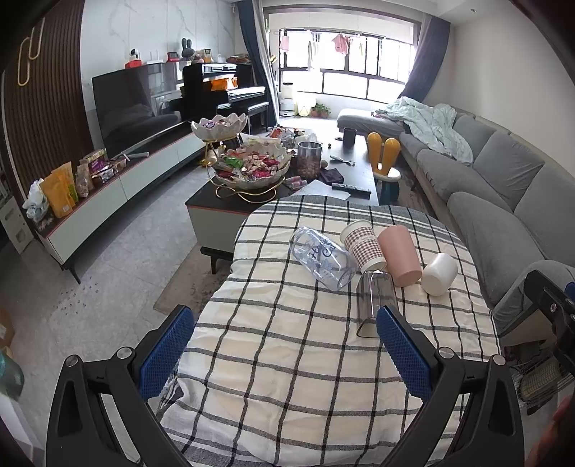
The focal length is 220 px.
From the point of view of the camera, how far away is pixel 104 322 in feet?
2.515

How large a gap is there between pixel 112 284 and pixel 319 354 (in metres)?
1.209

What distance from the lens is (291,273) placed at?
1.327 ft

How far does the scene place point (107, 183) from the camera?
40.81 inches

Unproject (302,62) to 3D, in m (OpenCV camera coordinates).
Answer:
(0.343, -3.651, 3.311)

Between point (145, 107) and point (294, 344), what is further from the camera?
point (145, 107)

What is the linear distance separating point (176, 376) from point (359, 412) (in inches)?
10.31

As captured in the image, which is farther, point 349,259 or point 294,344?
point 349,259

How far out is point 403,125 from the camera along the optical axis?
75.11 inches

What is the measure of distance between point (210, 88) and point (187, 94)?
0.876 feet

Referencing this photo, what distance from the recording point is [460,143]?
1.395m

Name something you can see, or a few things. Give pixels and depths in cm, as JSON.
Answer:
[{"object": "TV cabinet", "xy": [108, 187], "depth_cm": 103.3}]

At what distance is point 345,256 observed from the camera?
34.5 cm

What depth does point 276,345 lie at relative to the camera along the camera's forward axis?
0.990 feet

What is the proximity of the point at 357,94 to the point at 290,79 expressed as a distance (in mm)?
1422

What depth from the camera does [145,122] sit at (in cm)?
146.7

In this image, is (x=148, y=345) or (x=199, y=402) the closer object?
(x=148, y=345)

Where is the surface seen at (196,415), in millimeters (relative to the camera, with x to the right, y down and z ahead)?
(-118, 229, 211)
